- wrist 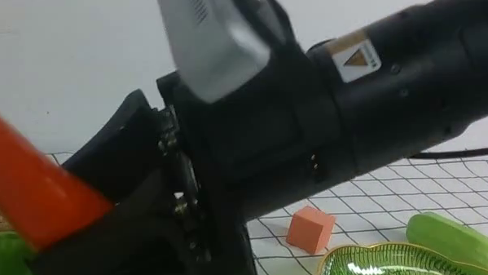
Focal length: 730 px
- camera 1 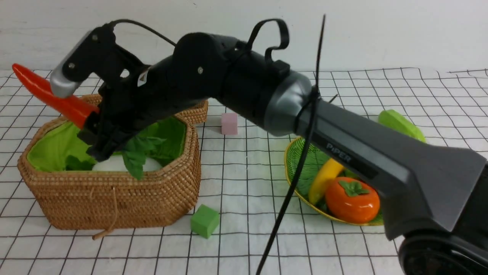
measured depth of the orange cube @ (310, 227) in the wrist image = 78.0 centimeters
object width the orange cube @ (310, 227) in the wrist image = 4.5 centimeters
